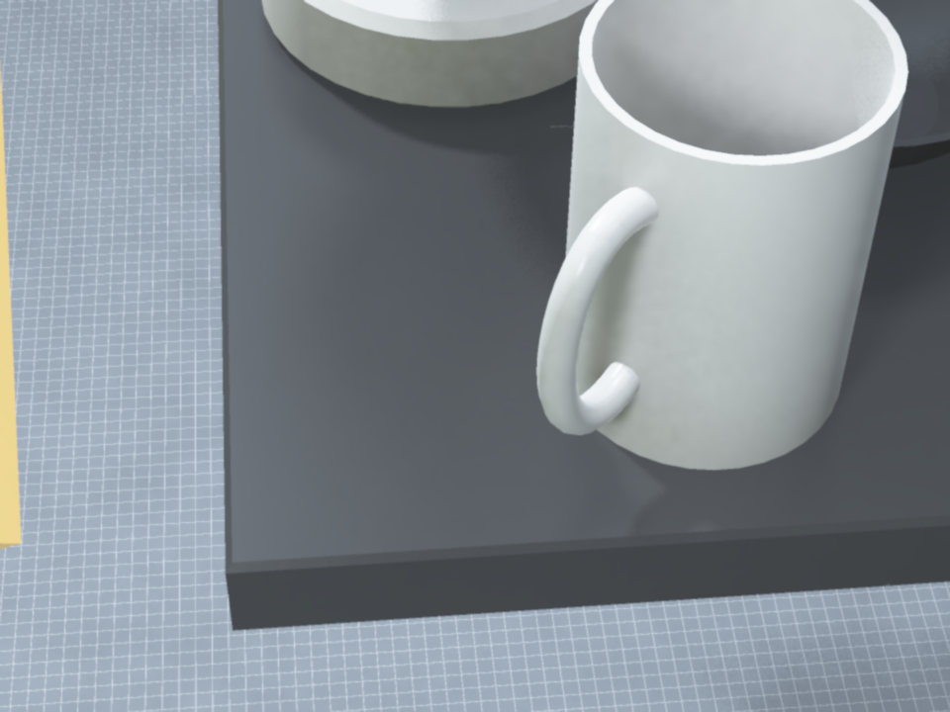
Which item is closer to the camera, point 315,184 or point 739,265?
point 739,265

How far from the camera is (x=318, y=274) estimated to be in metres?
0.612

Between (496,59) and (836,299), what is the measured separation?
165mm

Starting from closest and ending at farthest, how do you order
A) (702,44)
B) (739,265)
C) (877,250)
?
1. (739,265)
2. (702,44)
3. (877,250)

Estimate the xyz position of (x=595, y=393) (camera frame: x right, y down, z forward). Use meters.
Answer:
(0.031, 0.010, 0.540)

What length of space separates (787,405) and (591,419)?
0.057 meters

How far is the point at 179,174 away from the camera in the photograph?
5.500ft

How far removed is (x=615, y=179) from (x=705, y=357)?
0.056 m

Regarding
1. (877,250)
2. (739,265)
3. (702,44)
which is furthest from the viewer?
(877,250)

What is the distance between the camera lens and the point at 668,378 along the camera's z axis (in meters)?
0.540

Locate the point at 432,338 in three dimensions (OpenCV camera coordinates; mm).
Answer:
(-12, -5, 595)

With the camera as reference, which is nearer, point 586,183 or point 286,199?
point 586,183

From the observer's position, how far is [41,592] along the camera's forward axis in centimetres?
139.4

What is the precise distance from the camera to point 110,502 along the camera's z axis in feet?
4.748

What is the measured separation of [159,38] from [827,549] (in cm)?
133.2

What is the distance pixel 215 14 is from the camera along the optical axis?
181.7cm

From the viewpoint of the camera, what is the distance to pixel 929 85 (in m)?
0.668

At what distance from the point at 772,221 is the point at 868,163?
2.7cm

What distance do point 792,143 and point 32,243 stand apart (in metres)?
1.138

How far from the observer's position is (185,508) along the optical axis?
144.4 centimetres

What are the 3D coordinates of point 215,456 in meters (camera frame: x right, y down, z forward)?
(-0.186, 0.072, 1.477)

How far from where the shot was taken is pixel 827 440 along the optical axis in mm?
571

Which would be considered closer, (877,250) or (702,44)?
(702,44)
